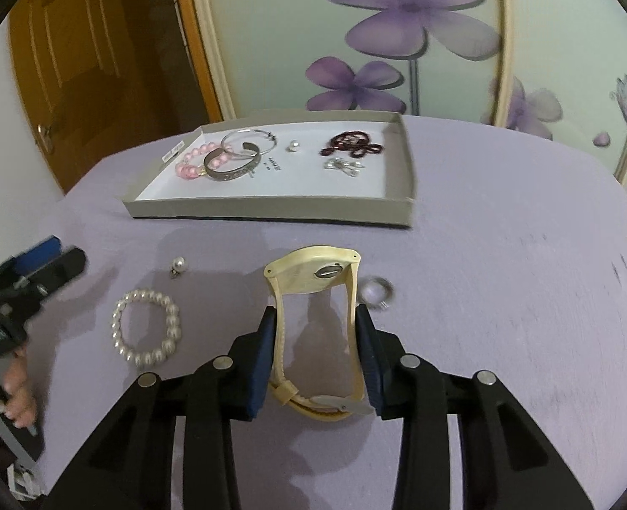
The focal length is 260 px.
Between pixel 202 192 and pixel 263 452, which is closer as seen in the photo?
pixel 263 452

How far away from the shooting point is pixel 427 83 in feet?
1.76

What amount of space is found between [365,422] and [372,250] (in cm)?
11.1

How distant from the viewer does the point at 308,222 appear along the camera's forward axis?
0.20 metres

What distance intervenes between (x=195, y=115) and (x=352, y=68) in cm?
195.9

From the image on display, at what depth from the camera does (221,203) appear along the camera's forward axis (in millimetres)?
201

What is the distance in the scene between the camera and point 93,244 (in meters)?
0.23

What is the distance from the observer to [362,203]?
0.17 m

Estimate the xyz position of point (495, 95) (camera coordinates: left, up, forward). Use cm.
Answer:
(-51.6, 44.7, 49.6)

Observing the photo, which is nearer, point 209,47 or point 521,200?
point 521,200

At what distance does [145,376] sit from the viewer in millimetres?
63

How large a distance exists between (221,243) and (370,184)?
14.1 cm

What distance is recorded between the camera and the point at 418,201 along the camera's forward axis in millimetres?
204

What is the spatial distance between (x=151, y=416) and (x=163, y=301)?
13.5 cm

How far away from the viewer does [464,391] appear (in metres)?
0.06

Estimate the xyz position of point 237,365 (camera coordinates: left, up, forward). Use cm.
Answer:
(2.5, -3.6, 7.7)

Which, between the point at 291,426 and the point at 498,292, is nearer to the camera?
the point at 291,426

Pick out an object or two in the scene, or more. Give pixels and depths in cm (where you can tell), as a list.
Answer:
- flat silver cuff (229,169): 28.0 cm
- cream watch (312,306): 15.4 cm
- pink bead bracelet (190,165)
- lilac table (506,311): 12.9 cm
- grey tray (274,211): 19.9 cm
- thin silver bangle (245,141)
